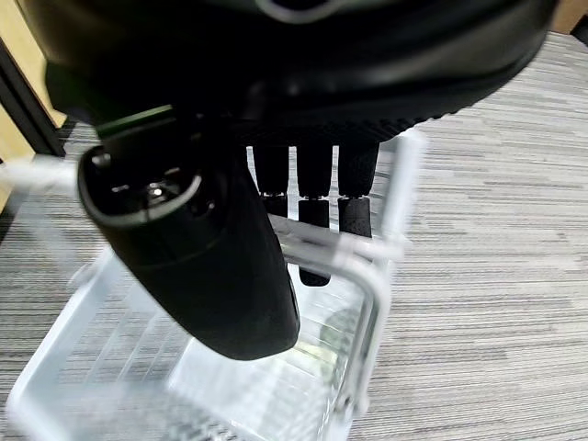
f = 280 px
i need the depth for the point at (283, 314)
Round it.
3 inches
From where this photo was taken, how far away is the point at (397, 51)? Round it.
2 inches
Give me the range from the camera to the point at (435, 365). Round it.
24 inches
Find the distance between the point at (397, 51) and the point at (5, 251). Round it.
39 inches
